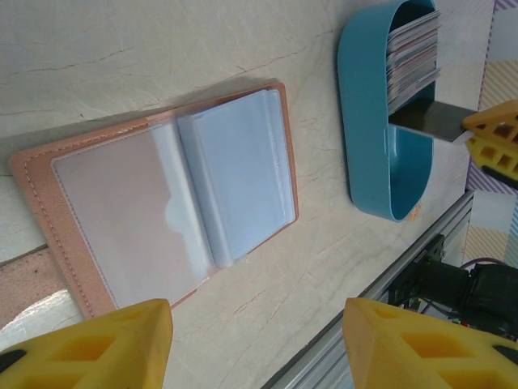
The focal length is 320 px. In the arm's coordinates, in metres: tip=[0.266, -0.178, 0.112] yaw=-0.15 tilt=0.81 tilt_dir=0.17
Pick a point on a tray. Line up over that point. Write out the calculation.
Tray: at (368, 121)
Going straight down, the gripper lands at: (125, 238)
Offset right in the picture ≈ 0.182 m
Offset up in the picture ≈ 0.056 m
Picture right, in the arm's axes = (cos(yaw), sin(yaw)) = (cos(-0.15), sin(-0.15)) = (0.989, -0.149)
Picture up, in the arm's axes = (-sin(yaw), cos(yaw)) = (0.149, 0.989)
Move = offset right * picture right + offset up * picture up = 0.182 * (0.989, -0.149) + 0.056 * (0.149, 0.989) = (0.188, 0.028) m
Goal = tip + move = (0.266, -0.178) + (0.188, 0.028) = (0.454, -0.150) m
Distance to move = sqrt(0.188^2 + 0.028^2) = 0.190 m
Already lined up (within 0.02 m)? 0.190 >= 0.02, so no
